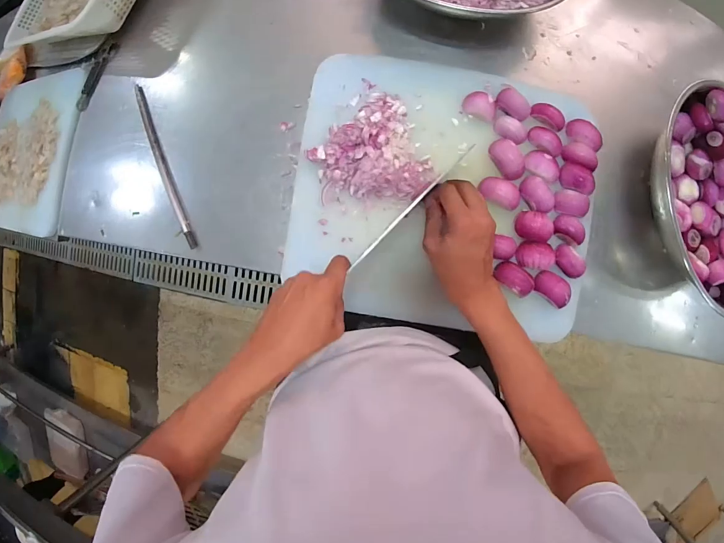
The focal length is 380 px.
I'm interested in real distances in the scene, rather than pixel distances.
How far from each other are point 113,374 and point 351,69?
1912 millimetres

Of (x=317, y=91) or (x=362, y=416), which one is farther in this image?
(x=317, y=91)

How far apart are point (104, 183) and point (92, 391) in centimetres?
174.1

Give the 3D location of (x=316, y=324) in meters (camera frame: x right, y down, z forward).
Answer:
(-0.042, 0.050, 0.352)

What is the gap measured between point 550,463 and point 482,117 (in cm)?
42.6

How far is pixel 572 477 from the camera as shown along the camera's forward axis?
0.312 m

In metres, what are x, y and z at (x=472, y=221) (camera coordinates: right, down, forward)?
(0.112, -0.052, 0.377)

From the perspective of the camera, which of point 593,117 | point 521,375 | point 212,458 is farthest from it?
point 593,117

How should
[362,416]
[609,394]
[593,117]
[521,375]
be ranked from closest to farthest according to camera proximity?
[362,416], [521,375], [593,117], [609,394]

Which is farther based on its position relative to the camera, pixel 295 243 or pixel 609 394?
pixel 609 394

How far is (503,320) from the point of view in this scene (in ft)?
1.259

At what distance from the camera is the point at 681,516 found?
52.28 inches

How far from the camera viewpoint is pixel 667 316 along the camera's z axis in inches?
18.77

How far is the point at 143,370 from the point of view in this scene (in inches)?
62.49

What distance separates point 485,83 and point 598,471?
19.46 inches

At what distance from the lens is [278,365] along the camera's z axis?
1.118 ft

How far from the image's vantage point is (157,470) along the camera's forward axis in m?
0.265

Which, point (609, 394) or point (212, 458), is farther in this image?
point (609, 394)

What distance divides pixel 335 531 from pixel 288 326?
208 millimetres

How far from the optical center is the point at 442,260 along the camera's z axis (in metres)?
0.396

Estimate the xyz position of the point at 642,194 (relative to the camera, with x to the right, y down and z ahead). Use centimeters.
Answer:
(43.6, -13.4, 47.2)

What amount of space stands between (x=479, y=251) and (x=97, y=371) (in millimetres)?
2066

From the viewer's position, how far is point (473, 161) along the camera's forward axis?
1.510 feet
